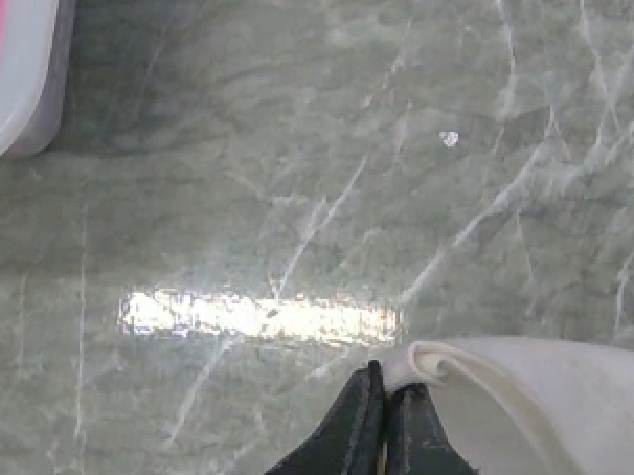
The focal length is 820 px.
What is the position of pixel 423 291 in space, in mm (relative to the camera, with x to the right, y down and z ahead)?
(41, 21, 312)

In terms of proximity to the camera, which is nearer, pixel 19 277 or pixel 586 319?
pixel 586 319

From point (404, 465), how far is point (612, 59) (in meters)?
0.268

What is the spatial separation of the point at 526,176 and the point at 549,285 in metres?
0.044

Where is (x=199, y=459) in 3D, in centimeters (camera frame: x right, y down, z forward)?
(-4.3, 8.3, 30.9)

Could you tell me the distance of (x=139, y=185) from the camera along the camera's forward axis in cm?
33.0

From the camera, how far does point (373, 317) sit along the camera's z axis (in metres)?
0.312

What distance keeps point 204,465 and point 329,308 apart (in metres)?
0.075

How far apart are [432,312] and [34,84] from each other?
15.8cm

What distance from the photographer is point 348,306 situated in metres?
0.314

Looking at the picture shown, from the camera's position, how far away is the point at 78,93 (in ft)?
1.113

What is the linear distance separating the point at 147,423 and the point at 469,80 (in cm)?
18.2

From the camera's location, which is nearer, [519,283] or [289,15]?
[519,283]

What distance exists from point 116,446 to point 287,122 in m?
0.140

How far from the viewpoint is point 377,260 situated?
0.316m

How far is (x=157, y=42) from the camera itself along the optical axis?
13.39 inches

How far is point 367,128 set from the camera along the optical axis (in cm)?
32.6

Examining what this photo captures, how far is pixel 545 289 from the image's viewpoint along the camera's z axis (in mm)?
307

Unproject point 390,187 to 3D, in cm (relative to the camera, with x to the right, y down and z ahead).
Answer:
(2.9, -1.9, 32.1)

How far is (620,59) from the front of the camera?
32.1 cm

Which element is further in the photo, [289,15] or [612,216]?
[289,15]
